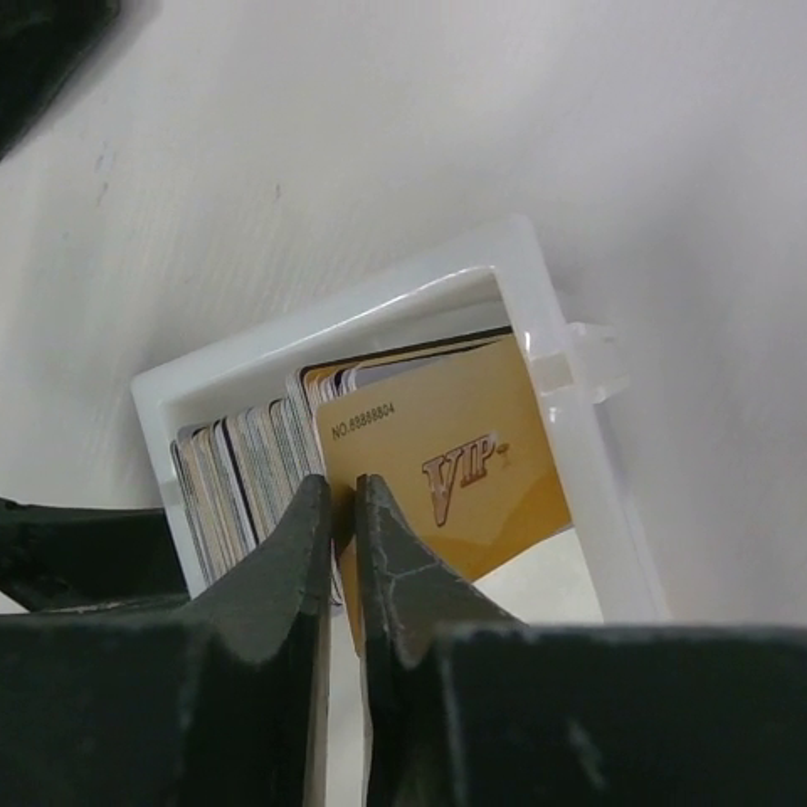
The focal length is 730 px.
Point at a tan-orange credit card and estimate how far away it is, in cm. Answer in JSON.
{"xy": [436, 429], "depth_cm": 15.3}
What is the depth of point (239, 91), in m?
0.273
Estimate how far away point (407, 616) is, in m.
0.077
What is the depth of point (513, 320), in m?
0.154
